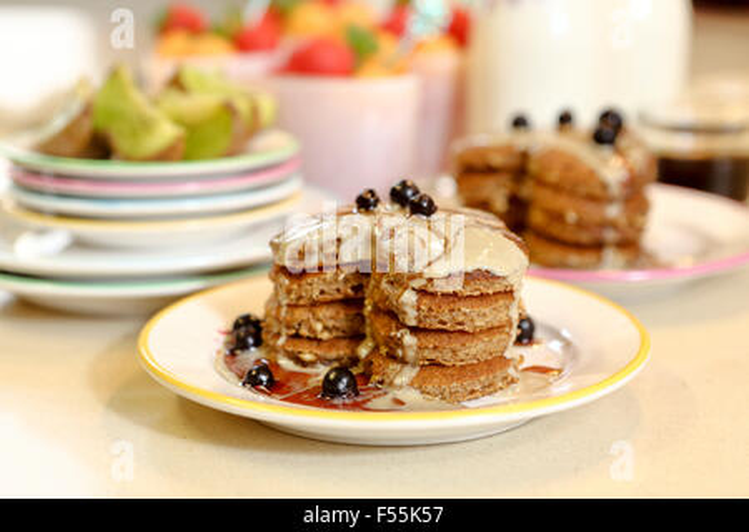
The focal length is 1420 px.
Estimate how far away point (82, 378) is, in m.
0.671
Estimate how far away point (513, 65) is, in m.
0.967
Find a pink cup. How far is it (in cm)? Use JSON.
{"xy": [352, 128], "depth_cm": 90.7}
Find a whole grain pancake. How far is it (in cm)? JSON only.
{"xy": [445, 376], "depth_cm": 62.5}
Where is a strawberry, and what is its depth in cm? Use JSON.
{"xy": [323, 59], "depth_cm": 90.9}
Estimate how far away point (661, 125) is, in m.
0.935
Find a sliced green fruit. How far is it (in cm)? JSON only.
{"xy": [235, 92], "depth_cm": 83.4}
